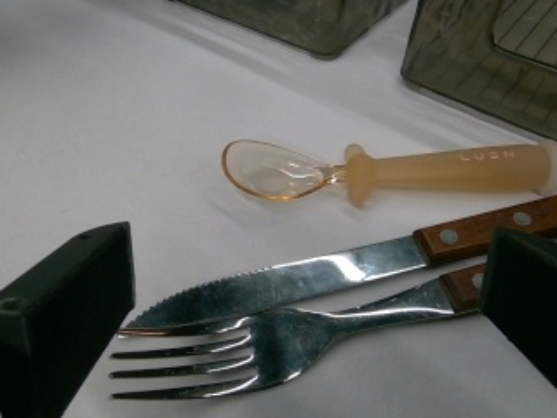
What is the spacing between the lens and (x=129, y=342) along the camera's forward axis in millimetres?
123

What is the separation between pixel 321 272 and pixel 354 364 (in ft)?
0.104

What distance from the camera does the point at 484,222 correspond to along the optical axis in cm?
13.6

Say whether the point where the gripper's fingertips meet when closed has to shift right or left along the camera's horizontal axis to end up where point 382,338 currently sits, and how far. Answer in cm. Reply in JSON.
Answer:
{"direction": "right", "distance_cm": 2.7}

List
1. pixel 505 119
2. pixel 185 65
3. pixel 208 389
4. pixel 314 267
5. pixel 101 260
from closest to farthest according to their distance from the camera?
1. pixel 101 260
2. pixel 208 389
3. pixel 314 267
4. pixel 505 119
5. pixel 185 65

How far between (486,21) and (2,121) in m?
0.236

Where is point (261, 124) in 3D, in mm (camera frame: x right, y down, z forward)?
(-8, -41, 183)

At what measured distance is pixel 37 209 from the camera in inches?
6.28

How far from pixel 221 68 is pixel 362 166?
0.357 ft

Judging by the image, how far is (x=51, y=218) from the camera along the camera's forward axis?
156 millimetres

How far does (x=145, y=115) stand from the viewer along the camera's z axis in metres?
0.192

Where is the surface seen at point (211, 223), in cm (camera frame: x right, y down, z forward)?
(-2.7, 0.6, 15.0)

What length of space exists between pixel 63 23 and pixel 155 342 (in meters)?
0.244

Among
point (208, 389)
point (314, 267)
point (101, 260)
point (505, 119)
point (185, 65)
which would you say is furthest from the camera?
point (185, 65)

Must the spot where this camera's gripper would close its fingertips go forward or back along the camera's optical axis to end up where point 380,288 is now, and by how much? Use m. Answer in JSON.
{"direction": "forward", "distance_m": 0.018}

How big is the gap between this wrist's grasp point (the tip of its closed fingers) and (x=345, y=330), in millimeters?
36

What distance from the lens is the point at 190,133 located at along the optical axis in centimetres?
18.2

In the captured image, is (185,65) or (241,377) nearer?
(241,377)

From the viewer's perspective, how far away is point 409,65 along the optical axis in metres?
0.187

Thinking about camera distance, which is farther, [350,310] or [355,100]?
[355,100]

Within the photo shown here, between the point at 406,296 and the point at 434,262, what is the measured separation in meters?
0.017

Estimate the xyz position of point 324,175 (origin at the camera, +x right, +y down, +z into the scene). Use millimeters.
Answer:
(19, -14, 161)

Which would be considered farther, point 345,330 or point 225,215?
point 225,215

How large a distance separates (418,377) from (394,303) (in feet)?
0.073

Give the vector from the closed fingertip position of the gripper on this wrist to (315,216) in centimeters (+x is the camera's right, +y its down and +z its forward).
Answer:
(0.9, -0.3, 3.7)

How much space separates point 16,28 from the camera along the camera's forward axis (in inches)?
10.10

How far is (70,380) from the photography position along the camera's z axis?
0.064 metres
